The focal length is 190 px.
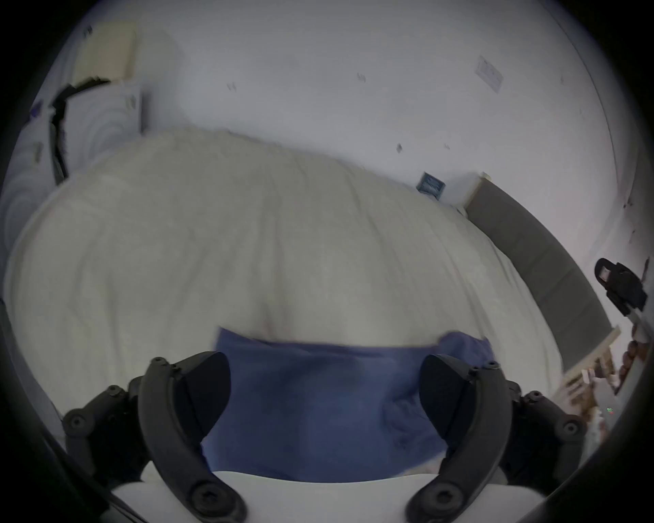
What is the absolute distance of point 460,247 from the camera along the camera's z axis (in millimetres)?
597

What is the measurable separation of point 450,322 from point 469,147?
118.6 centimetres

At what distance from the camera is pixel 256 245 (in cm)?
30.4

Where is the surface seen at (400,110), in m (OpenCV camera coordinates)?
(0.388, -0.811, 0.776)

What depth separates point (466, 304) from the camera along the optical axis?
39.0 cm

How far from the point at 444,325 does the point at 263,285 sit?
334 millimetres

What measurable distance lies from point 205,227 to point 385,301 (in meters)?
0.336

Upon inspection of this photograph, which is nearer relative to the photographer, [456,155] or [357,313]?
[357,313]

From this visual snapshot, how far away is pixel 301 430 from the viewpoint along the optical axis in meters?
0.144

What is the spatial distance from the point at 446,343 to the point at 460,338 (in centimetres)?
3.0

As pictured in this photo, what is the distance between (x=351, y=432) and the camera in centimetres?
15.4

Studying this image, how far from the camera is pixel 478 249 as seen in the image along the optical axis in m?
0.656

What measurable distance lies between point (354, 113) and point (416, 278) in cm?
90.9

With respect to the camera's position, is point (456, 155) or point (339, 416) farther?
point (456, 155)

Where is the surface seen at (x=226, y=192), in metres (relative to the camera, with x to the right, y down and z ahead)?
(-0.226, -0.155, 0.377)

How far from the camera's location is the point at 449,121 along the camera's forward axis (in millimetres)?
776

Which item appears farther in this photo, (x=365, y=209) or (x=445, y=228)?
(x=445, y=228)

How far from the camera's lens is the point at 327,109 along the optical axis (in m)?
0.796

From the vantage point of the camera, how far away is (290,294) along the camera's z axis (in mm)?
266

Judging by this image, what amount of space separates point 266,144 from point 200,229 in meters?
0.662

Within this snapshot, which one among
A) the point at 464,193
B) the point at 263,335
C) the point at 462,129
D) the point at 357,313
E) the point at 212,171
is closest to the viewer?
the point at 263,335

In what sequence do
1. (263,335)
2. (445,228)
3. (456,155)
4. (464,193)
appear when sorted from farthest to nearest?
(464,193), (456,155), (445,228), (263,335)

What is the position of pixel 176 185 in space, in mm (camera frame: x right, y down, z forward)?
(-356, -182, 343)
